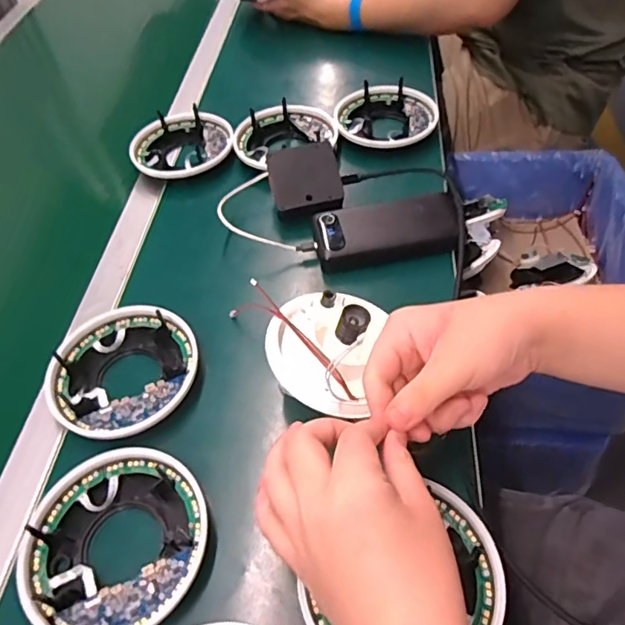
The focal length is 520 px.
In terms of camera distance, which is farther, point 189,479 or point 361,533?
point 189,479

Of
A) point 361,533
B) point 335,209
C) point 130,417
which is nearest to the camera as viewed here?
point 361,533

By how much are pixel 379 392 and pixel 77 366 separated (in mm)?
289

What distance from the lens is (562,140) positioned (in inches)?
37.64

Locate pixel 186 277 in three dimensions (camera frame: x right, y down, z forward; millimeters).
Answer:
(-137, -38, 567)

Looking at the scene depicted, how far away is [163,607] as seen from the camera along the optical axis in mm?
352

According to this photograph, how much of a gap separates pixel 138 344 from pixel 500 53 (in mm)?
820

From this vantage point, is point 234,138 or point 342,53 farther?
point 342,53

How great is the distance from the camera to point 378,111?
2.343 ft

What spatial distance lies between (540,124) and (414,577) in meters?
0.879

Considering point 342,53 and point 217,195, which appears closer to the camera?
point 217,195

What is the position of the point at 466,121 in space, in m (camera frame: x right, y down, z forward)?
(0.277, -0.344, 0.943)

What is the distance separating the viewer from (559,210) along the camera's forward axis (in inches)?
37.34

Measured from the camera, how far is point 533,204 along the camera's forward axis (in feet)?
3.077

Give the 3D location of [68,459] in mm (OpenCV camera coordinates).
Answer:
(-196, 118, 421)

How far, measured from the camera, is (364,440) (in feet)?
0.962

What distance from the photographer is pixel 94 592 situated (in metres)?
0.363

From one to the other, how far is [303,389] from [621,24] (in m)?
0.875

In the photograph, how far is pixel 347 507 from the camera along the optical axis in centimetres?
26.4

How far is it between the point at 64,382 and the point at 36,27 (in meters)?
1.091

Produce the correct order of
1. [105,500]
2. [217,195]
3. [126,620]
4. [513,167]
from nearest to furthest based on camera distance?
[126,620], [105,500], [217,195], [513,167]

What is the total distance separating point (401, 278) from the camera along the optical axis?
1.796 ft

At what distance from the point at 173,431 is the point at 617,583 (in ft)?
1.319
